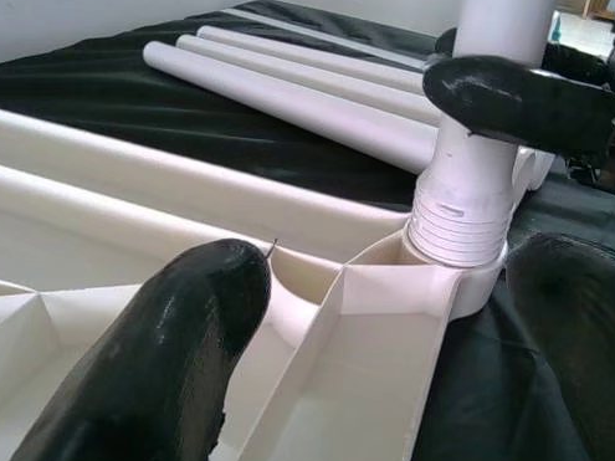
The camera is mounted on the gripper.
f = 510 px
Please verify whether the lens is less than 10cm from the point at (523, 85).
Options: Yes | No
No
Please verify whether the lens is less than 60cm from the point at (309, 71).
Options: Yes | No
Yes
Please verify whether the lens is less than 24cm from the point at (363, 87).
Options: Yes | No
No
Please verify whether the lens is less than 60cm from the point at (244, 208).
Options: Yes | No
Yes
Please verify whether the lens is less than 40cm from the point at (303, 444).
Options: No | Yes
Yes
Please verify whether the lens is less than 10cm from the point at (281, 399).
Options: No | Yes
No
